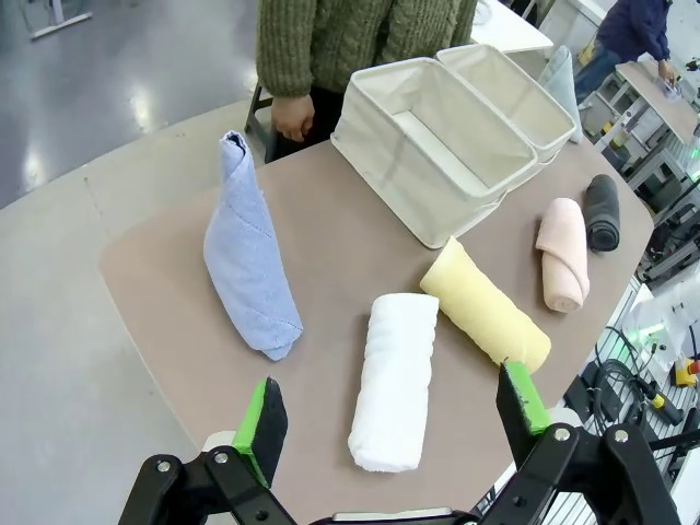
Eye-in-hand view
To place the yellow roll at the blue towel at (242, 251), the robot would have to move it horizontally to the left in the image.
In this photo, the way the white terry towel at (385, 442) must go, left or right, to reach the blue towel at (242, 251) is left.
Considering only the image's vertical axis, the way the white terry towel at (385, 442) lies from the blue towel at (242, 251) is down.
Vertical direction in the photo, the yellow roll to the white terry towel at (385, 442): down.
